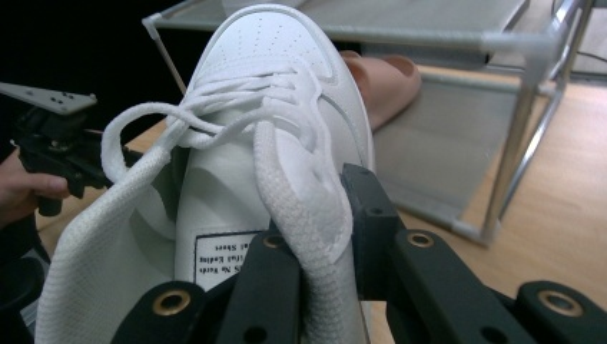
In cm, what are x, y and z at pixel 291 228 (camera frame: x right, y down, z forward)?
(-0.3, 1.3, 7.0)

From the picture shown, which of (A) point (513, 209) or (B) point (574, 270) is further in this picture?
(A) point (513, 209)

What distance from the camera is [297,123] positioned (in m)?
0.10

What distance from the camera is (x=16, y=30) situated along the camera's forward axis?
2.405ft

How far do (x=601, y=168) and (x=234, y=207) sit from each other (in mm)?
388

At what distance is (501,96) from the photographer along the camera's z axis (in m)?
0.42

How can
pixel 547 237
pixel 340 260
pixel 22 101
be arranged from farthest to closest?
pixel 22 101, pixel 547 237, pixel 340 260

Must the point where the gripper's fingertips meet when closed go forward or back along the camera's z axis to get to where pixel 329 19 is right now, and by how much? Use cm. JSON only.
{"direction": "forward", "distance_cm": 16.1}

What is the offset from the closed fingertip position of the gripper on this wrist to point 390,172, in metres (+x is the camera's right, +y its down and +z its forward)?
(0.097, -0.005, 0.264)

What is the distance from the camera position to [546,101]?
39.9 centimetres

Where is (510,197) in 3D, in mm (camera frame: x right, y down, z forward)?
(210, 26, 312)

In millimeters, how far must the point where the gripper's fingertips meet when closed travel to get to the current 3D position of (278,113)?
33

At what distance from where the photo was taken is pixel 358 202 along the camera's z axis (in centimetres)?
8.2

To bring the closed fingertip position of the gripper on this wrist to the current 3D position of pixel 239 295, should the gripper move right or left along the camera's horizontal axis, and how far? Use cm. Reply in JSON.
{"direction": "left", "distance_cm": 2.0}

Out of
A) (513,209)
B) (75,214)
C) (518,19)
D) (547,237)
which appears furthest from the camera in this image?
(75,214)

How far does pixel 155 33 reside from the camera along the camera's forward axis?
1.474ft

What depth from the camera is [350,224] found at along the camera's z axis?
3.21 inches

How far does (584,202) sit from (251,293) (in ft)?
1.20

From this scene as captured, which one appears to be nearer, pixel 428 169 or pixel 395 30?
pixel 395 30

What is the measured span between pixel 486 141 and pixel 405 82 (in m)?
0.14

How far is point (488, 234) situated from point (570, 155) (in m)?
0.15

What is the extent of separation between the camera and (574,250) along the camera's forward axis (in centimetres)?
26.6

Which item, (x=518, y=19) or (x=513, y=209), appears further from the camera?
(x=513, y=209)

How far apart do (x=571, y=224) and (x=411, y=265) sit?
31.4cm

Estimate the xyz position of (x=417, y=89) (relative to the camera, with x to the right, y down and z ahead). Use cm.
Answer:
(17.2, -12.3, 46.7)

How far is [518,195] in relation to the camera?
12.40 inches

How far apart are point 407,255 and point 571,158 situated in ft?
1.24
